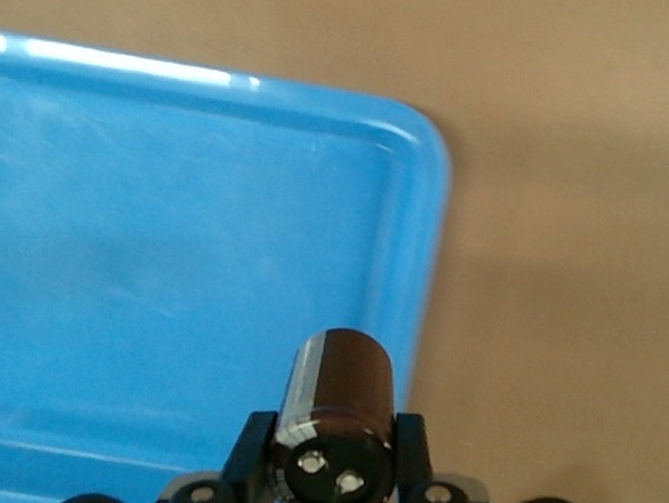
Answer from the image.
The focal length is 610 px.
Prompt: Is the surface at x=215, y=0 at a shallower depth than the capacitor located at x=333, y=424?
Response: no

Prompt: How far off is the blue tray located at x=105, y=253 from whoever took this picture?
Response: about 345 millimeters

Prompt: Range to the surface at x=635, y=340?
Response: about 347 millimeters

